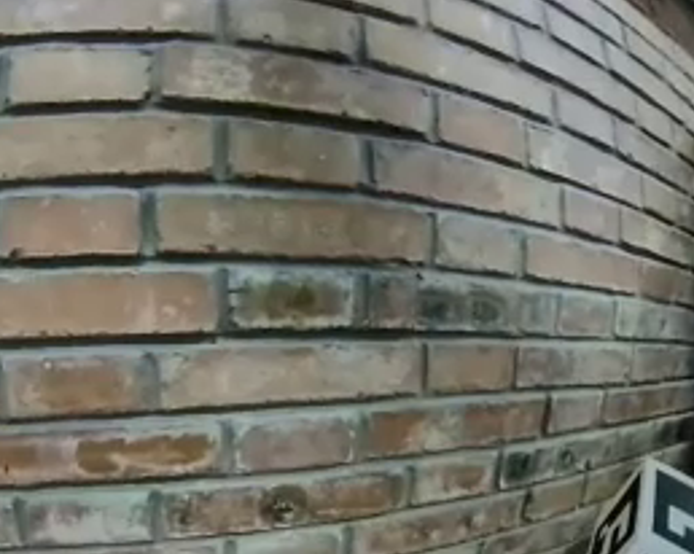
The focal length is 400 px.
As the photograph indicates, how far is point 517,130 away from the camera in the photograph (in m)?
0.440

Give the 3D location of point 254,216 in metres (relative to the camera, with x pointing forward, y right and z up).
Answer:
(0.318, -0.070, 0.049)

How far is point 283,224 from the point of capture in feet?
1.074

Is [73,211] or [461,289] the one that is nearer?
[73,211]

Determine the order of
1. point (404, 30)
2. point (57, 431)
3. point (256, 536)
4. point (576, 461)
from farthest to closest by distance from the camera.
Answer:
point (576, 461) > point (404, 30) > point (256, 536) > point (57, 431)

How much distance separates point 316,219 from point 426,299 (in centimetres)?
12.5

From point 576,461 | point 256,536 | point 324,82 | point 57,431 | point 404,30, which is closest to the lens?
point 57,431

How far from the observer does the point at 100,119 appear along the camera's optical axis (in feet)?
0.896

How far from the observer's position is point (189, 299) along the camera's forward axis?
0.960ft

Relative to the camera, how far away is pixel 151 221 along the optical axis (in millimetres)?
285

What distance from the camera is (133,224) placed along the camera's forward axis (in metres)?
0.279

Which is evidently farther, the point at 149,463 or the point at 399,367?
the point at 399,367

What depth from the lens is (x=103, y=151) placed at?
0.273m

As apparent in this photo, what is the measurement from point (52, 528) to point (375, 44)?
1.669ft

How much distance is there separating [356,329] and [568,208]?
30.2cm

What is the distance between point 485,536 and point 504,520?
0.102ft

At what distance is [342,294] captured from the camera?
0.346 m

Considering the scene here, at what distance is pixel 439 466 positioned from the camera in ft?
1.263

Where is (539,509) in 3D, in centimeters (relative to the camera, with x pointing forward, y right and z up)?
(45.3, 26.0, -27.7)

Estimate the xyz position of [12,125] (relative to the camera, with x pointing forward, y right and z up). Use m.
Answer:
(0.244, -0.237, 0.131)

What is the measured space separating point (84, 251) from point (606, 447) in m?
0.662

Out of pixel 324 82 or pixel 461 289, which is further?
pixel 461 289

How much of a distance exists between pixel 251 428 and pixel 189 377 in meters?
0.068
